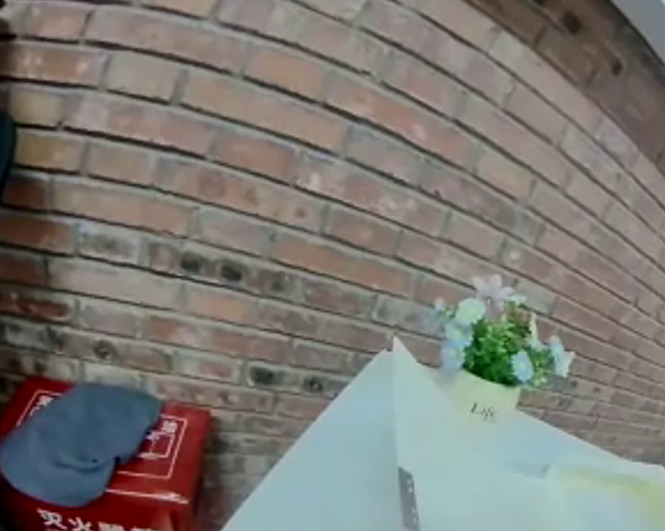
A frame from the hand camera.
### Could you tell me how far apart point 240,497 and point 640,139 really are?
117.6 cm.

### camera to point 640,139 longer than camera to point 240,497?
No.

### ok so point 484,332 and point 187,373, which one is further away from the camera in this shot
Point 187,373.

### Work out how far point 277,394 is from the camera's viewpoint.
66.4 cm.

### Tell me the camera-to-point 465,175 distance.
56.3 cm.

